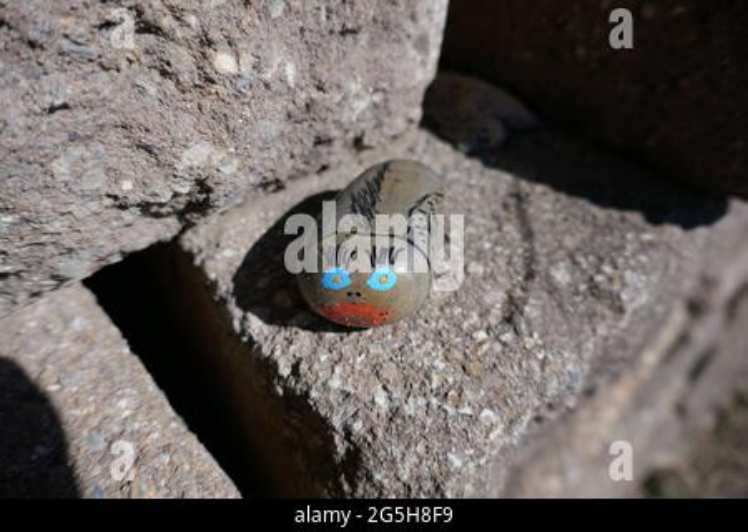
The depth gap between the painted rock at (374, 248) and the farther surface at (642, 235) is 5.8 cm.
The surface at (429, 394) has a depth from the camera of 23.3 cm.
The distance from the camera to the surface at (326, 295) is 22.6 cm.
